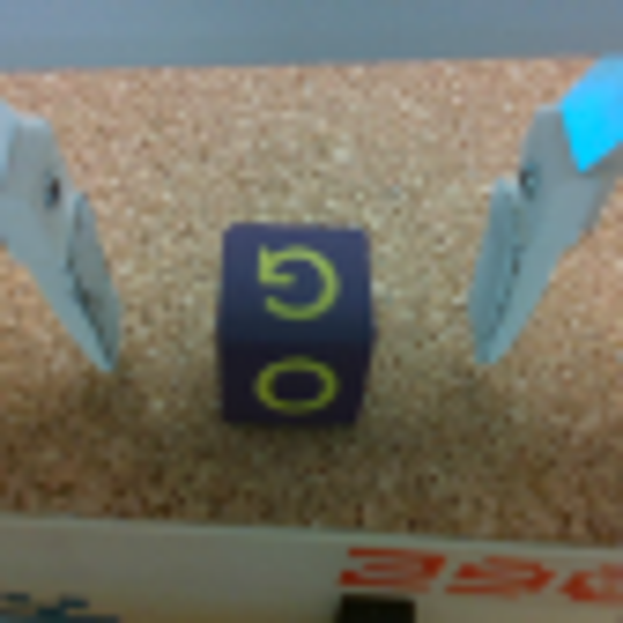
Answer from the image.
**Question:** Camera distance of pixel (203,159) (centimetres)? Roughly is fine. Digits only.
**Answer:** 25

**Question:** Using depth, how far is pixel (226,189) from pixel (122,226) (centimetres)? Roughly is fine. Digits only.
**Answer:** 3

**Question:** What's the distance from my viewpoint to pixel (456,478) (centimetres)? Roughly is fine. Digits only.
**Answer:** 19

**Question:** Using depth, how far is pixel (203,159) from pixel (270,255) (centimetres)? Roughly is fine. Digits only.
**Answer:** 8

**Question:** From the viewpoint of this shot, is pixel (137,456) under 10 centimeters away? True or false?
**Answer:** false

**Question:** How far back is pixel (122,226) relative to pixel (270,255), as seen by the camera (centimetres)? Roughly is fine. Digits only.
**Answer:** 5

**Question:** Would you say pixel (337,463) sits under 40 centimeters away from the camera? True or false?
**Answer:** true

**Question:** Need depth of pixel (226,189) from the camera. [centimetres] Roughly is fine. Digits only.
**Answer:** 24

